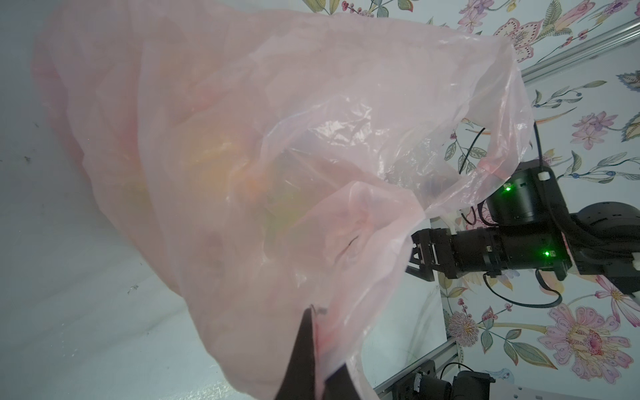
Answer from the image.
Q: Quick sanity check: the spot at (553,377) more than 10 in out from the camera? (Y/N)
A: Y
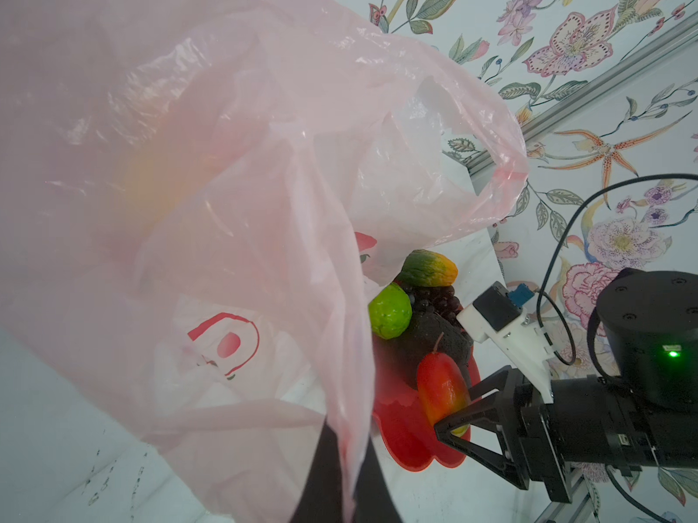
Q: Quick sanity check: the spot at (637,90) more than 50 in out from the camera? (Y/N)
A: N
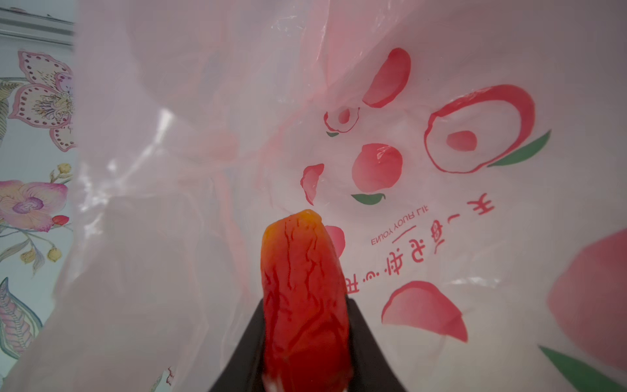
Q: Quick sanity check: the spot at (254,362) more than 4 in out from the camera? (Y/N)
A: N
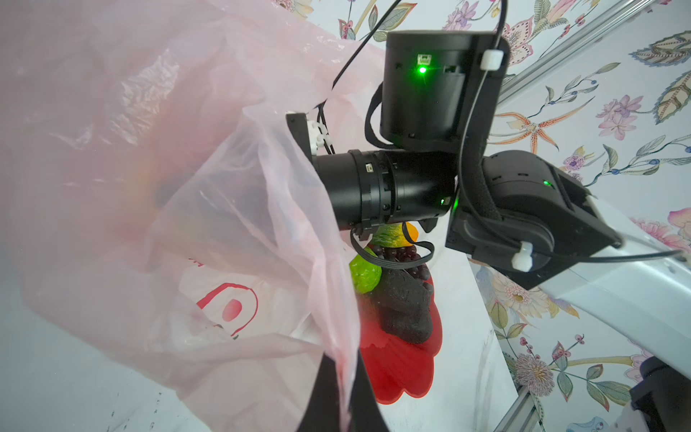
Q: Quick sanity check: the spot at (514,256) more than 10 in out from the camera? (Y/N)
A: N
